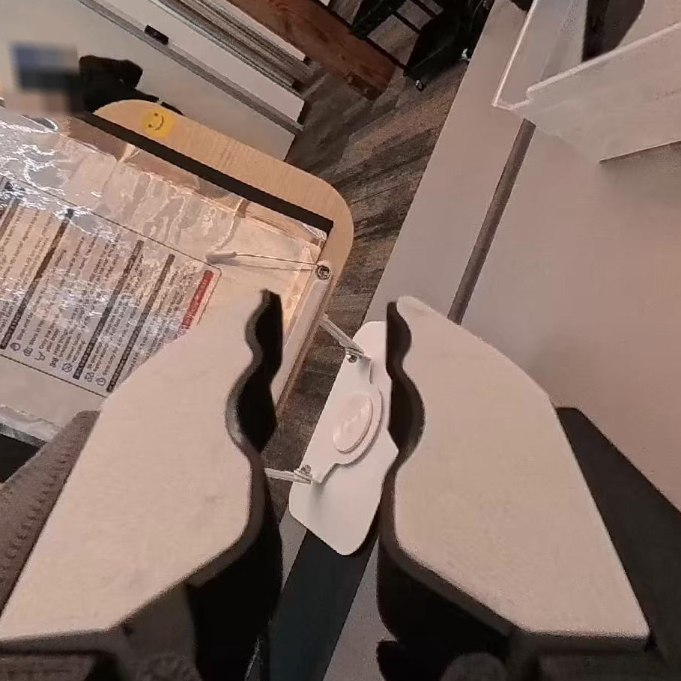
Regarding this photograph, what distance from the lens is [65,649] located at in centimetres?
6.1

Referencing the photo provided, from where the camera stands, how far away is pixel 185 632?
2.56 inches

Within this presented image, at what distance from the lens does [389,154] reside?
2.768 metres

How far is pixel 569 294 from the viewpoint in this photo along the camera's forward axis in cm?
44.0

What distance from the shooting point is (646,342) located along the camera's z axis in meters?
0.369

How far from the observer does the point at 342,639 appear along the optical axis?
49.0 cm
